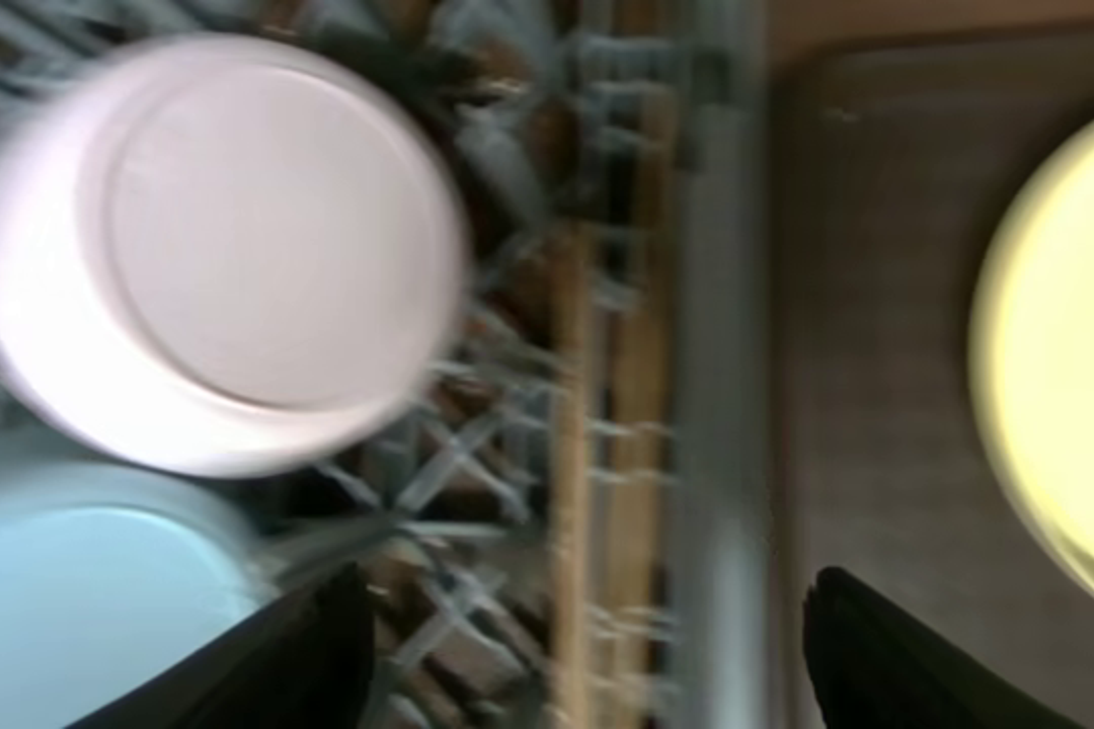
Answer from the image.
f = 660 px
Which direction on screen, down or up, brings the dish rack at x=564, y=557 to the white bowl at x=211, y=246?

up

Moving the white bowl at x=211, y=246 horizontally to reach the dish rack at x=564, y=557: right or left?

right

The white bowl at x=211, y=246 wider than 8 cm?

yes

depth check: moving the white bowl at x=211, y=246 to the dish rack at x=564, y=557, does it go closer to the camera or farther from it?

farther

